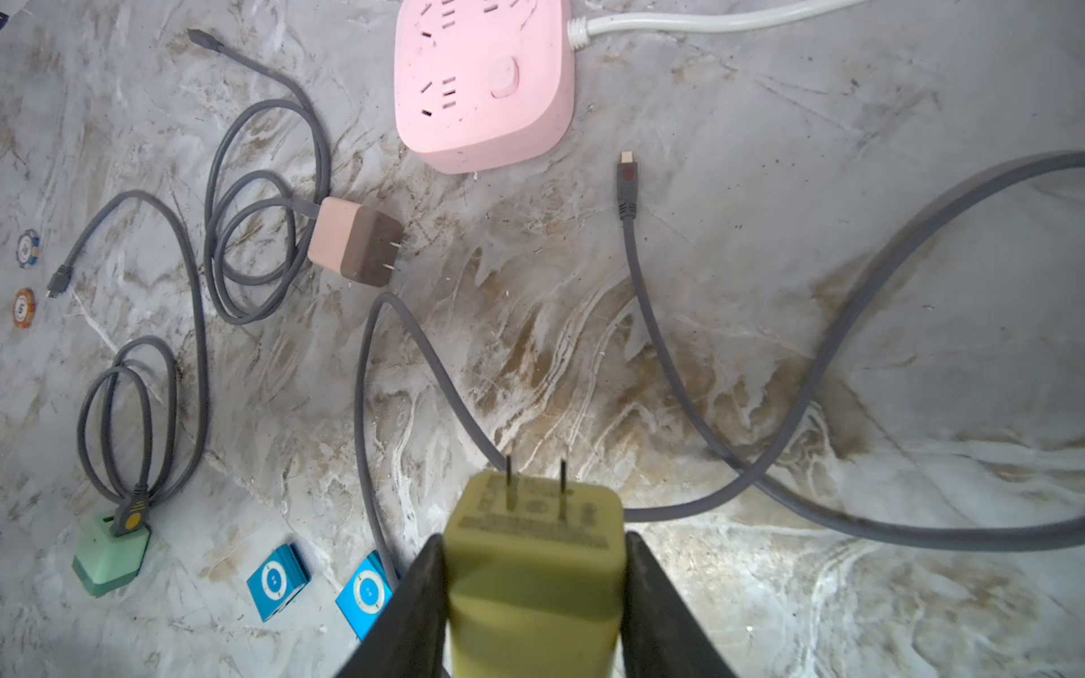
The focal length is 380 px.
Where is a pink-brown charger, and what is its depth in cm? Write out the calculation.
Position in the image: (351, 239)
Endpoints: (317, 230), (396, 254)
Apparent size = sqrt((396 - 317)^2 + (254 - 230)^2) = 83 px
Actual size ≈ 4.7 cm
Depth = focal length * actual size / apparent size = 380 * 4.7 / 83 = 21.5 cm
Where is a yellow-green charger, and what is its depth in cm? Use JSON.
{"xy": [532, 587], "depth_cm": 7.7}
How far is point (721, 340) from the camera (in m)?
0.175
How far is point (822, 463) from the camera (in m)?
0.159
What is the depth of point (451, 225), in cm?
22.8
